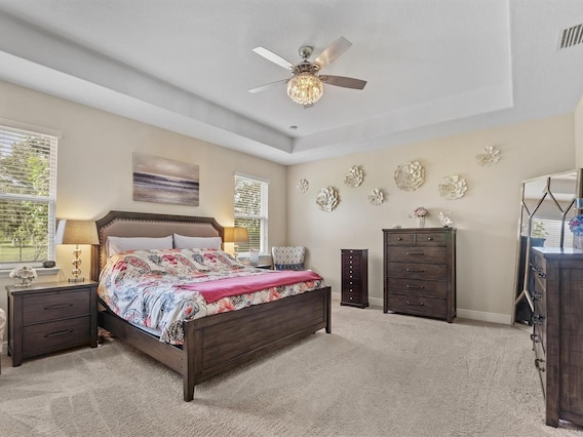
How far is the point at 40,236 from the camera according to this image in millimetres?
3513

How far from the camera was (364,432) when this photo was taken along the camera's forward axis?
198cm

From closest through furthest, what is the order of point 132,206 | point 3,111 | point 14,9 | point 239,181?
point 14,9 < point 3,111 < point 132,206 < point 239,181

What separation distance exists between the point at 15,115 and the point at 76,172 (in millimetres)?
770

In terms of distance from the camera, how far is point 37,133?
3472 millimetres

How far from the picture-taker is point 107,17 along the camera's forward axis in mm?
2673

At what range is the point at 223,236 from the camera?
17.6 feet

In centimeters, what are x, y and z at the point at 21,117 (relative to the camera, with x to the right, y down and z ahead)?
(-282, -106, 336)

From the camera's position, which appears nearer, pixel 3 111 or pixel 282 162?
pixel 3 111

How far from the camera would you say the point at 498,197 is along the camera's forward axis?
15.0 ft

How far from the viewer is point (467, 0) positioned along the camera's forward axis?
8.07ft

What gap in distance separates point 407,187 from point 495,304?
6.87 ft

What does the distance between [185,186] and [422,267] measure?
3.70m

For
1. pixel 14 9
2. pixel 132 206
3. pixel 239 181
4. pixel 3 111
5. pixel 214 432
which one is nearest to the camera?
pixel 214 432

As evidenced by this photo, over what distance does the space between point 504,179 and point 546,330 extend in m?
3.02

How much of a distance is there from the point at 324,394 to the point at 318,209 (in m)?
4.26

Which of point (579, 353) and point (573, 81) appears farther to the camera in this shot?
point (573, 81)

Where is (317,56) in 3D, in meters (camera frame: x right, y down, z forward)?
(0.23, -1.44, 2.91)

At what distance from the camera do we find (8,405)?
87.5 inches

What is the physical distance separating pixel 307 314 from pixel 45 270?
2.89m

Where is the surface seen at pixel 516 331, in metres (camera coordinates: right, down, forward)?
(2.77, 1.39, 4.04)

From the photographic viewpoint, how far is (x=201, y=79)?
12.2ft

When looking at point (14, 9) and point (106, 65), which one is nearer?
point (14, 9)
